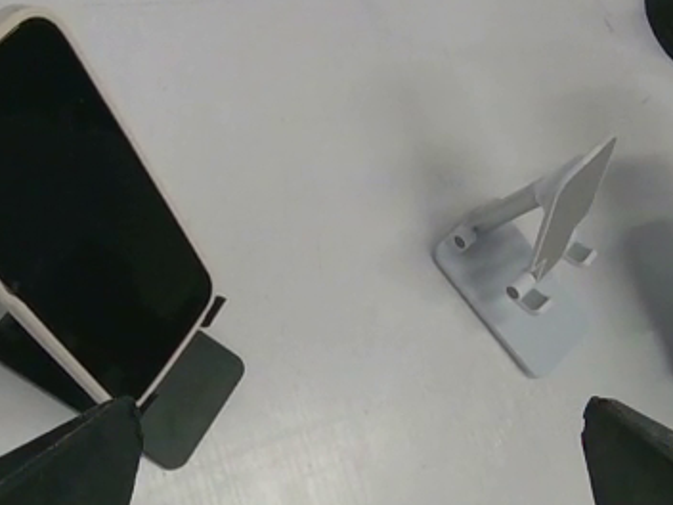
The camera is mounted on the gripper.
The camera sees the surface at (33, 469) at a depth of 4.1 in.
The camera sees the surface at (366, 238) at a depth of 18.4 in.
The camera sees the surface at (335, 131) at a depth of 19.1 in.
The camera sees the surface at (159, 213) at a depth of 11.9 in.
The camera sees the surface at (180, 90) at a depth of 17.9 in.
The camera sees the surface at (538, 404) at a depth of 18.6 in.
